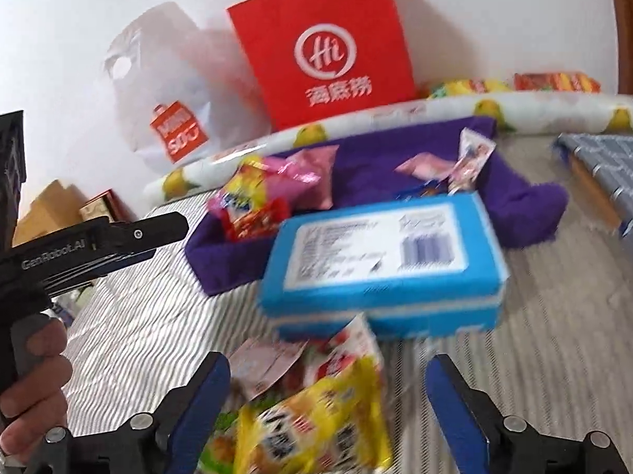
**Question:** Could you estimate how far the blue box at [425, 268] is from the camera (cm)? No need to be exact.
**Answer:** 18 cm

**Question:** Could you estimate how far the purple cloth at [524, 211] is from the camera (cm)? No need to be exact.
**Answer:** 22 cm

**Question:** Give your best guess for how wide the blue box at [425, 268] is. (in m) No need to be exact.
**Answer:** 0.10 m

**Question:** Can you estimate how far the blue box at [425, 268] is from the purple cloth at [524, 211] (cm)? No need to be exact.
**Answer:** 12 cm

